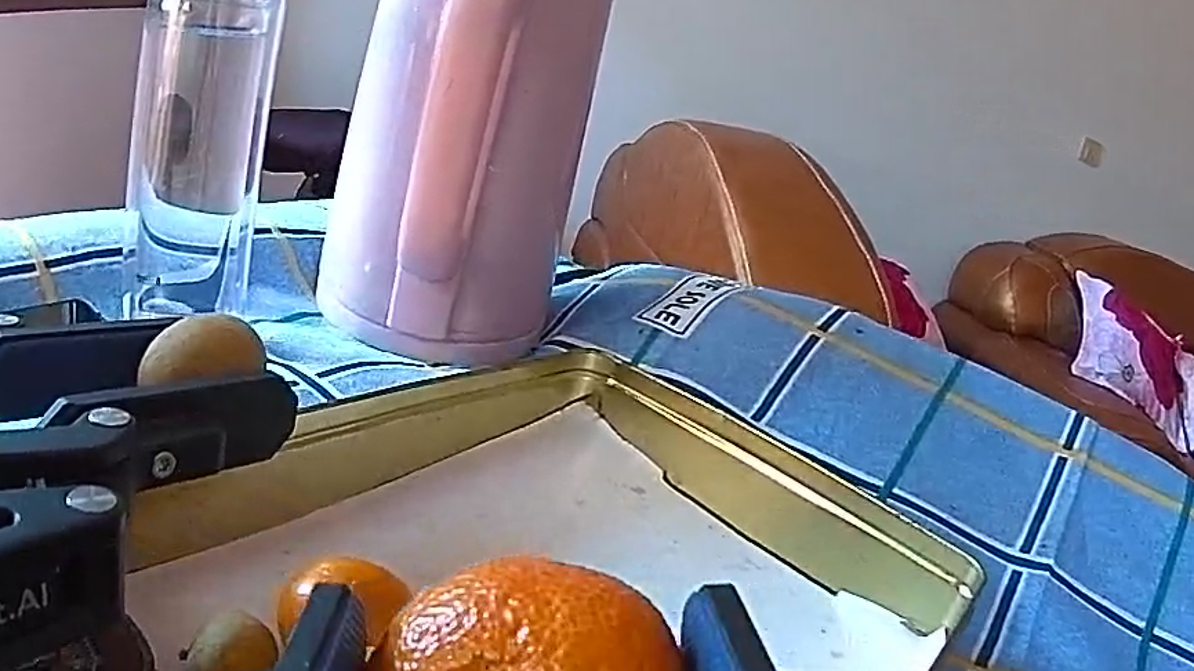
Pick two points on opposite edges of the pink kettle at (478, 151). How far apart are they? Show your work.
True size ≈ 12.3 cm
Edges: (351, 125), (574, 172)
Apparent size = √((574 − 351)² + (172 − 125)²) = 228 px
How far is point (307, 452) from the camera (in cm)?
27.7
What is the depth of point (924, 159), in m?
2.389
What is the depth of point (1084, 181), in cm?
235.9
